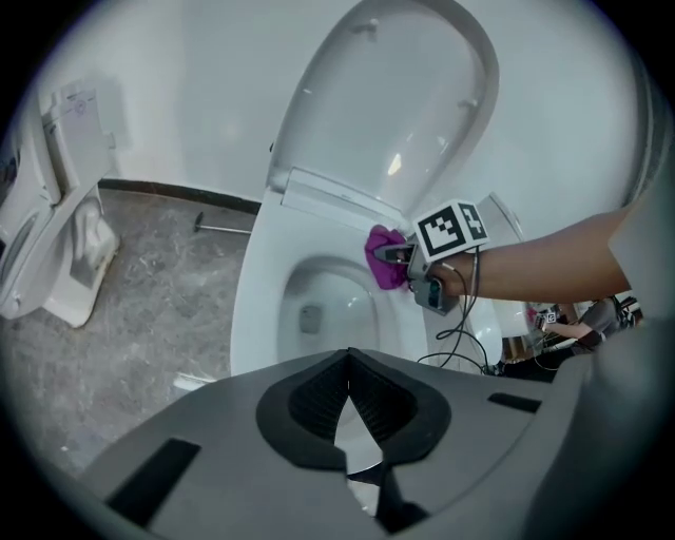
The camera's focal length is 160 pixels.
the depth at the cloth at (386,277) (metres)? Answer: 0.322 m
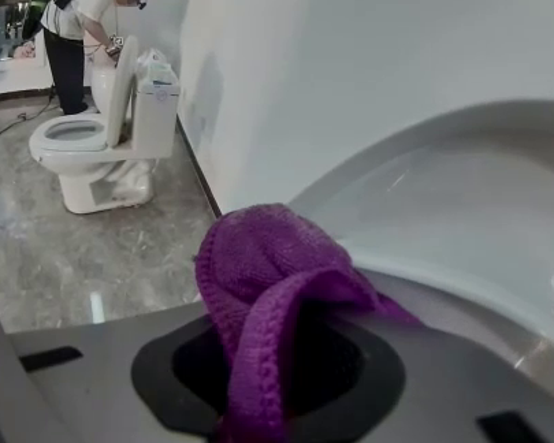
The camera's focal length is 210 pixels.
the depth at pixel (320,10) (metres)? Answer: 0.436 m
